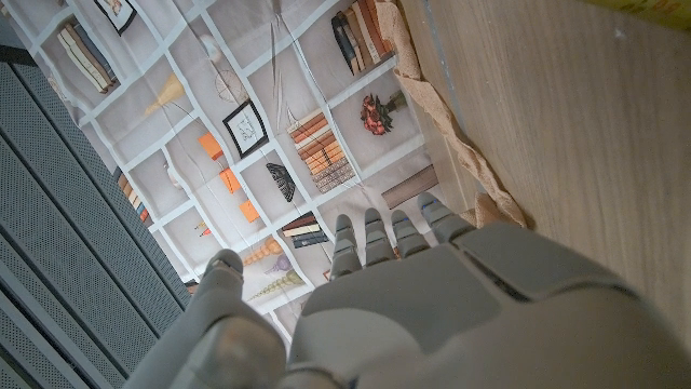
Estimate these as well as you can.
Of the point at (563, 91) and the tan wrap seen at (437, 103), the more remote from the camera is the tan wrap seen at (437, 103).
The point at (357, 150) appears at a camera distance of 63.1 centimetres.
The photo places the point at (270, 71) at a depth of 60.1 centimetres.
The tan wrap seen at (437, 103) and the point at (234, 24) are 50.3 centimetres apart.
